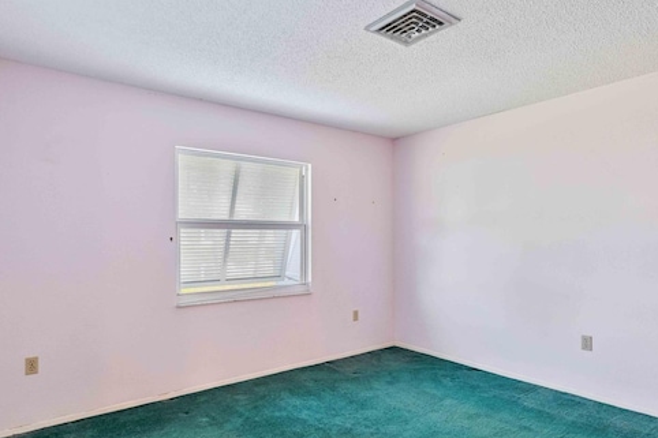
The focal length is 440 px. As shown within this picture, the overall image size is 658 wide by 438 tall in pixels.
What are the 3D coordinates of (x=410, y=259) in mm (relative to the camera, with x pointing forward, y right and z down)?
(4672, 859, 441)

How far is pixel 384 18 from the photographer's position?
87.5 inches

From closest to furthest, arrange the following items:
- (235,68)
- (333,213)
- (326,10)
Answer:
(326,10), (235,68), (333,213)

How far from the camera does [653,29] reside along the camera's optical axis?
2407 mm

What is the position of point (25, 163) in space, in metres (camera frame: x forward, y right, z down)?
(2.67, -1.87, -0.34)

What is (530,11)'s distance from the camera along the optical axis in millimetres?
2194

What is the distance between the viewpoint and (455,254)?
4.24 metres

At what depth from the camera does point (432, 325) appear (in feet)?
14.5

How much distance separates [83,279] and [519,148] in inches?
137

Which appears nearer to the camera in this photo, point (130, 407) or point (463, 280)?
point (130, 407)

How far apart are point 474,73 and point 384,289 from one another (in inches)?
98.5

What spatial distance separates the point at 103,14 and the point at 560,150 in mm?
3217

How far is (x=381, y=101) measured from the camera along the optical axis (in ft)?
11.6

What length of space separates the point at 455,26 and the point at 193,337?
2740 millimetres

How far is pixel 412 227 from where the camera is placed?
15.3 feet

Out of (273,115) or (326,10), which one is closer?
(326,10)

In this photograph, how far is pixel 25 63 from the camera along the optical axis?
8.82 ft

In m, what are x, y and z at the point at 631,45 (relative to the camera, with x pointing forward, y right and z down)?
(2.60, 1.70, -0.97)

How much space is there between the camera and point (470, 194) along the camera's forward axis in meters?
4.15

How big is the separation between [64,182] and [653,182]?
3.87 m

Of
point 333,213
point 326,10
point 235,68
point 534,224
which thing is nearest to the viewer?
point 326,10

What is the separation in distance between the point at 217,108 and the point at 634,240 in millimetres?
3202

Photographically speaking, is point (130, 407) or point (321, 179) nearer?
point (130, 407)
